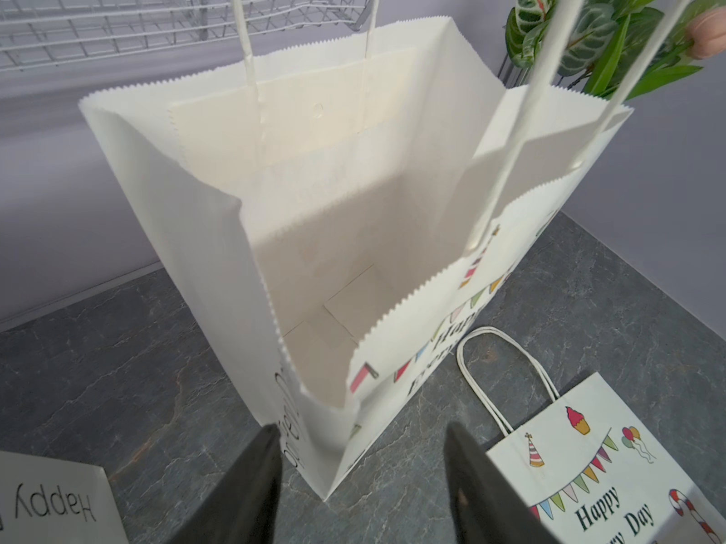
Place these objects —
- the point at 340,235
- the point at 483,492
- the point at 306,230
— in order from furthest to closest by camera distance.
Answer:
the point at 340,235
the point at 306,230
the point at 483,492

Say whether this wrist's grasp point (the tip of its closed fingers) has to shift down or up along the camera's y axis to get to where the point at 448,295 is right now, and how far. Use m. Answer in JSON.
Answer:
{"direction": "up", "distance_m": 0.041}

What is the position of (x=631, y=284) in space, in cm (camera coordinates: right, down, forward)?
(40.0, 1.7, 46.3)

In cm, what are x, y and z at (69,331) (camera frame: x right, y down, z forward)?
(-31.8, 6.0, 32.4)

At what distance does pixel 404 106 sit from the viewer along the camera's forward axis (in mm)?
200

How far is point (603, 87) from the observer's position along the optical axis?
1.001 ft

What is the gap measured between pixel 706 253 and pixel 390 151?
49.5cm

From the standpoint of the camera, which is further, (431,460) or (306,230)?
(431,460)

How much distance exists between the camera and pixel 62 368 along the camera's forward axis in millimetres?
303

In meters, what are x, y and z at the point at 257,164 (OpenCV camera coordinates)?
(-0.056, -0.053, 0.160)

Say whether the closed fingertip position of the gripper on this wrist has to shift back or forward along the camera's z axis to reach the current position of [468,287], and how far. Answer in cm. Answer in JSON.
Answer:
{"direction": "forward", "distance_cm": 3.3}

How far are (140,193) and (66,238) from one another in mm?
299

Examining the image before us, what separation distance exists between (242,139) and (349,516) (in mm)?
290

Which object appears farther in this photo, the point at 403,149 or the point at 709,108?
the point at 709,108

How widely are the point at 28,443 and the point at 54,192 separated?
21.5 cm

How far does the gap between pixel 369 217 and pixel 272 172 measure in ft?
0.391

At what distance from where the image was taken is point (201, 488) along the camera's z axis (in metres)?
0.265

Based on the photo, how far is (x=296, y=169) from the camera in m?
0.180

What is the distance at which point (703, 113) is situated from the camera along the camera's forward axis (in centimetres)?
38.6

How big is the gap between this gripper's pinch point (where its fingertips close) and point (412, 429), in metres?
0.244

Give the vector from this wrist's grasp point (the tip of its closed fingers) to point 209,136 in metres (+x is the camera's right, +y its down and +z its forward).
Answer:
(-0.067, -0.106, 0.038)

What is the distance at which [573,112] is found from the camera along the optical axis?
0.507 ft

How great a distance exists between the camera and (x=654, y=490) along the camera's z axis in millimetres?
307

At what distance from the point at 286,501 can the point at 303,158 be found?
0.880ft

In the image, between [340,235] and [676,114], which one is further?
[676,114]

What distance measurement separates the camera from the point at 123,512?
251 mm

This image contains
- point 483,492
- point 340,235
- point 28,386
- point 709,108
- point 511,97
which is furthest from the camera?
point 709,108
